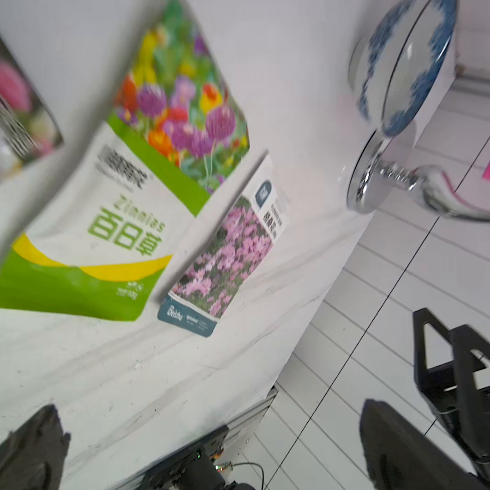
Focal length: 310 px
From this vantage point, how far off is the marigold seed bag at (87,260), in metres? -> It's about 0.197 metres away.
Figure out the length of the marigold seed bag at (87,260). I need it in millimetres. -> About 178 millimetres, I think.
